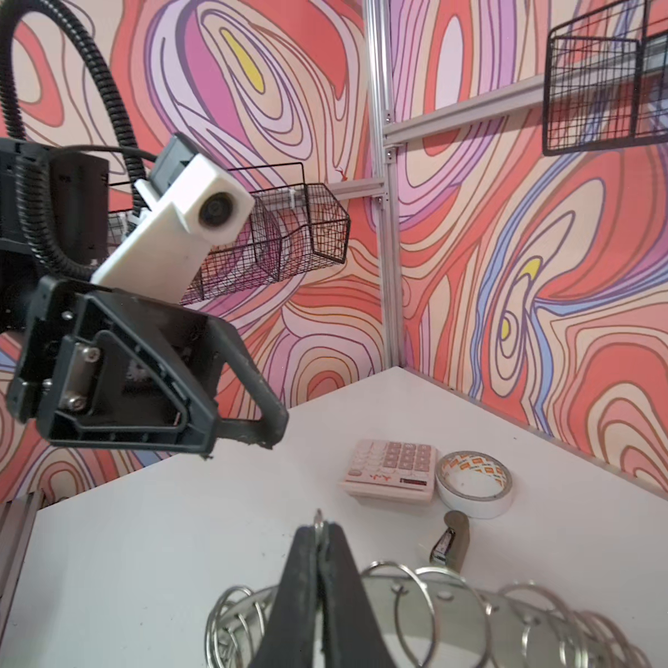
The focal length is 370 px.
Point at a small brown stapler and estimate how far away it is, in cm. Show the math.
Location: (450, 538)
Endpoints: (444, 565), (462, 513)
Size in the image = √((462 - 444)² + (565 - 513)²) = 55 px
True size ≈ 5.7 cm
Depth = focal length × true size / size in the image = 370 × 5.7 / 55 = 38.3 cm
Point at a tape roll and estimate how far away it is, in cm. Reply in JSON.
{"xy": [474, 483], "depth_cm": 49.5}
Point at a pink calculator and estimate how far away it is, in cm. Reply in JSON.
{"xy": [391, 468], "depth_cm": 51.1}
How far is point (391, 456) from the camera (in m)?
0.537
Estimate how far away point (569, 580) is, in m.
0.369
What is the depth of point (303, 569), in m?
0.076
